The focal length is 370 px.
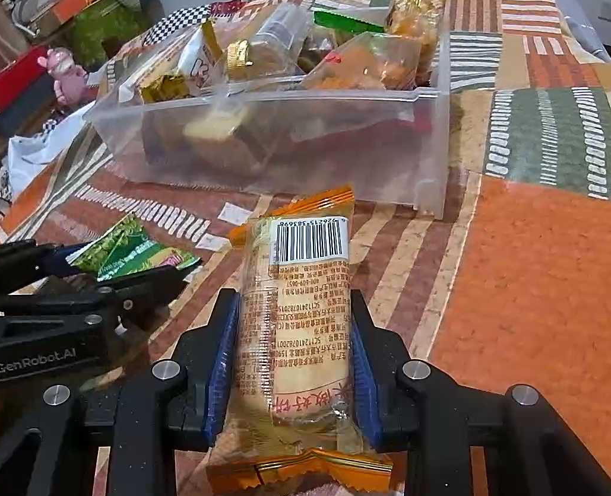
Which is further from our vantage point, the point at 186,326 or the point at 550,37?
the point at 550,37

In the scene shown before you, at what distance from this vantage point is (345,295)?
10.7cm

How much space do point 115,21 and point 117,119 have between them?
156.4cm

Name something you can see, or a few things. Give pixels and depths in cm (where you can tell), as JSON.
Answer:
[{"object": "patchwork bedspread", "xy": [553, 258], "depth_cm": 15.4}, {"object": "orange biscuit pack", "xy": [295, 330], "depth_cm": 10.1}, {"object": "clear plastic bin", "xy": [274, 140]}]

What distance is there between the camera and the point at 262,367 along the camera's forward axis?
96 mm

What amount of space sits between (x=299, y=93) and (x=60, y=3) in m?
1.629

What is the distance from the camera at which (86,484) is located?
0.179 ft

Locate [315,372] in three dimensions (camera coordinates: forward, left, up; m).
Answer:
(0.093, -0.003, -0.033)

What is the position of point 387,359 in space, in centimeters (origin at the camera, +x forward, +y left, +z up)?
(8.7, -2.0, -2.8)

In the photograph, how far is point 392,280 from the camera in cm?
16.7

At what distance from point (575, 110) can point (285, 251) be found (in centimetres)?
23.8

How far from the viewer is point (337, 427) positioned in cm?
9.2

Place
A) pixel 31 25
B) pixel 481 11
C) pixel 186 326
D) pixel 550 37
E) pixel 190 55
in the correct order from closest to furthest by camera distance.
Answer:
pixel 186 326 < pixel 190 55 < pixel 550 37 < pixel 481 11 < pixel 31 25

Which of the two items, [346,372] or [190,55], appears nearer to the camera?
[346,372]

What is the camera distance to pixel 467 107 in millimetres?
243

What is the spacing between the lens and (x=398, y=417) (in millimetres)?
71

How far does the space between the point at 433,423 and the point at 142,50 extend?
0.511 meters

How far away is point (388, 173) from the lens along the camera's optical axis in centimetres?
18.7
